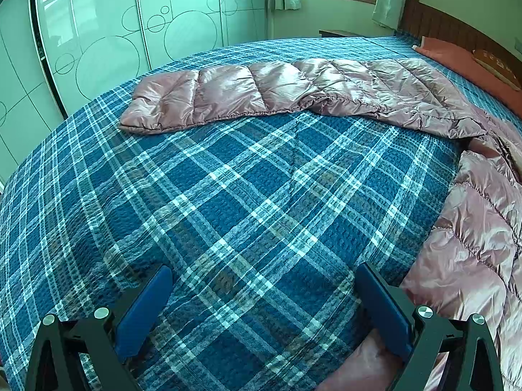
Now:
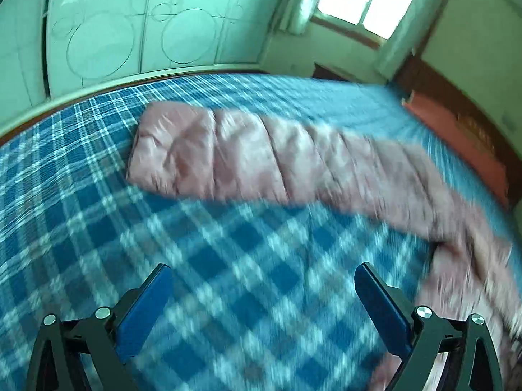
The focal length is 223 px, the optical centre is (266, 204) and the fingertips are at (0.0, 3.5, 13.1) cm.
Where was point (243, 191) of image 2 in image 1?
[219, 111]
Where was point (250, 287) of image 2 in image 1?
[226, 185]
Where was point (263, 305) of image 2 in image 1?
[241, 205]
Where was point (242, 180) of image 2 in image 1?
[219, 104]
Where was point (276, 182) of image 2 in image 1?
[255, 101]
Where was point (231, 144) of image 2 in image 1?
[211, 84]
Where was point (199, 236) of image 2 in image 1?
[179, 156]
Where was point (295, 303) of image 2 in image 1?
[280, 205]
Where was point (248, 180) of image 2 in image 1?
[225, 103]
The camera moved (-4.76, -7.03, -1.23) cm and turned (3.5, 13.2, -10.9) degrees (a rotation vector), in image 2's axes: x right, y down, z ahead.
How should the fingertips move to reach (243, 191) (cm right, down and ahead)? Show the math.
In image 1: (219, 111)
Lens distortion: too large to triangulate
Estimated depth ≈ 19.9 cm
Right of the camera = (x - centre x) * depth / focal length = (243 - 266) * 19.9 / 223 = -2.1 cm
Down from the camera = (y - centre y) * depth / focal length = (191 - 204) * 19.9 / 223 = -1.2 cm
Offset = (right, down, depth) - fingertips = (-2.1, -1.2, 19.9) - (0.0, 3.5, 13.1) = (-2.1, -4.7, 6.8) cm
Between the fingers? no
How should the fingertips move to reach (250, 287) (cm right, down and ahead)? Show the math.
In image 1: (226, 185)
Lens distortion: small
Corrected for the turn = (226, 185) rotated by (-3.5, -13.2, 10.9) degrees = (174, 185)
Parallax in y = 185 - 287 = -102 px
Pixels from centre = 185 - 204 = -19 px
Depth = (focal length * move down - pixels from centre * move ahead) / parallax = (223 * (-7.03) - (-19) * (-1.23)) / (-102) = (-1567.69 - 23.37) / (-102) = -1591.06 / (-102) = 15.6 cm
Right of the camera ≈ -1.2 cm
Down from the camera ≈ 6.1 cm
Offset = (right, down, depth) - fingertips = (-1.2, 6.1, 15.6) - (0.0, 3.5, 13.1) = (-1.2, 2.6, 2.5) cm
Between the fingers? no
